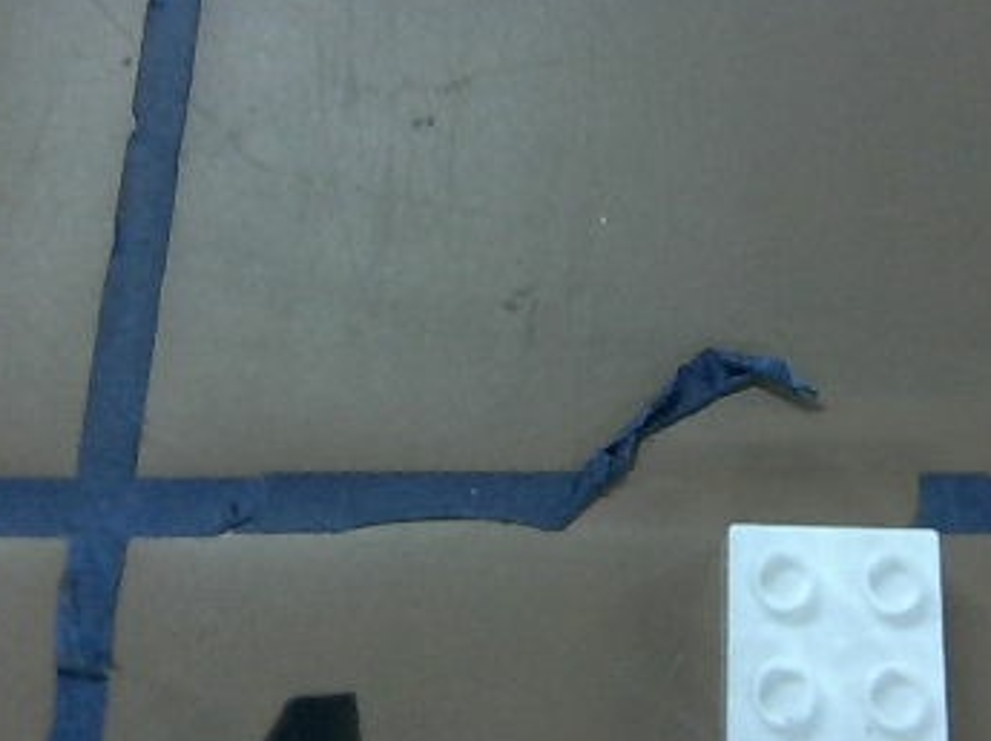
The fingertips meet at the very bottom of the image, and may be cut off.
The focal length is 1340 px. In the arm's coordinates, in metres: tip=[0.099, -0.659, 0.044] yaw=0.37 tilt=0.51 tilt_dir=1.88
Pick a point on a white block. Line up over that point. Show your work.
White block: pixel (831, 607)
Where the gripper would land: (738, 735)
Gap right in the picture ≈ 0.014 m
Gap up in the picture ≈ 0.018 m
Picture right, in the arm's axes = (cos(yaw), sin(yaw)) = (cos(0.37), sin(0.37)) = (0.932, 0.362)
Picture up, in the arm's axes = (-sin(yaw), cos(yaw)) = (-0.362, 0.932)
Move = gap right · picture right + gap up · picture up = 0.014 · (0.932, 0.362) + 0.018 · (-0.362, 0.932) = (0.007, 0.022) m
Target = tip + move = (0.099, -0.659) + (0.007, 0.022) = (0.106, -0.637) m
Distance to move = √(0.007² + 0.022²) = 0.023 m
Lined up already (within 0.02 m)? 0.023 ≥ 0.02, so no
